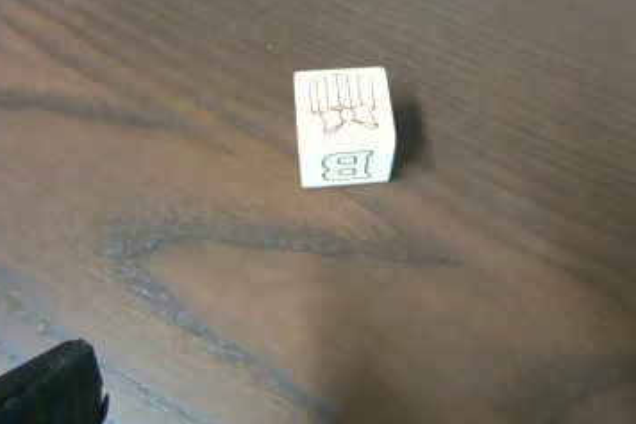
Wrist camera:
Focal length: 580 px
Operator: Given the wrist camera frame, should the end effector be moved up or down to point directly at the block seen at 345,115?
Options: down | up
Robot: up
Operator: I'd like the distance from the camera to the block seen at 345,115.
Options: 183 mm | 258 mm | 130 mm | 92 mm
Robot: 183 mm
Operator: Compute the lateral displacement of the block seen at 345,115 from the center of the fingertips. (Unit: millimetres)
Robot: 9 mm left
